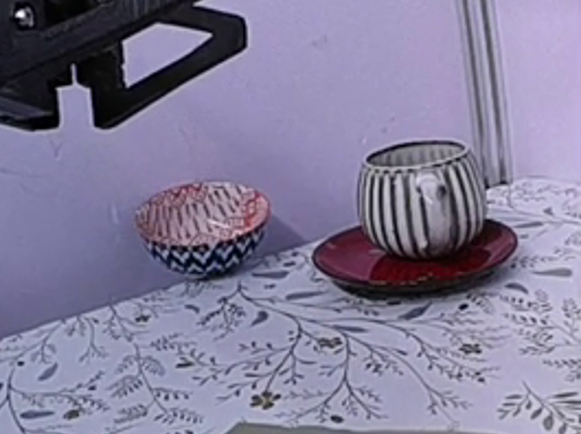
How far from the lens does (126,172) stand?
0.653 m

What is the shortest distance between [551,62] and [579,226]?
0.692ft

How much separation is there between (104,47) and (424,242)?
356mm

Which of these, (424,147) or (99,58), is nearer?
(99,58)

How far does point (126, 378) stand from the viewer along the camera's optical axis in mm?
457

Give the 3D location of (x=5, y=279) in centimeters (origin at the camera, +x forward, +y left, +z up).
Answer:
(61.3, 24.7, -5.2)

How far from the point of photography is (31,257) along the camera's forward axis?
62.2 cm

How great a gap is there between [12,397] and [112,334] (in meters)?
0.100

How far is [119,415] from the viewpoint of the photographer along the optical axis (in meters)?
0.409

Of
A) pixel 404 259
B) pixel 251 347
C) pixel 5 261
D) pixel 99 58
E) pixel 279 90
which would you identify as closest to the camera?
pixel 99 58

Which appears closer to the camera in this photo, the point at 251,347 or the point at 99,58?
the point at 99,58

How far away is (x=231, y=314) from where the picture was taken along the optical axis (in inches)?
21.10

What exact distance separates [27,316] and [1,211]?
98 millimetres

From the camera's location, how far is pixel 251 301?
56.1 cm

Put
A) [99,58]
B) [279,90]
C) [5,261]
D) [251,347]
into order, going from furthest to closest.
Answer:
[279,90]
[5,261]
[251,347]
[99,58]

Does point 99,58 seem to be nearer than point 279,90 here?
Yes

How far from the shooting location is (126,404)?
42.3cm

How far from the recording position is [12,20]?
21.3cm

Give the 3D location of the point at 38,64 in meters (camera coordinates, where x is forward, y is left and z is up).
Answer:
(0.214, 0.075, 0.047)

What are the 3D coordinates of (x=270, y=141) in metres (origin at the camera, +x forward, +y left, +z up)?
(0.716, 0.018, 0.072)

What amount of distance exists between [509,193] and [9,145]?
1.583 feet

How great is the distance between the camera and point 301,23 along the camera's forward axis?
714mm

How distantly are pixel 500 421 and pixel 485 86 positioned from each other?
53.7 cm
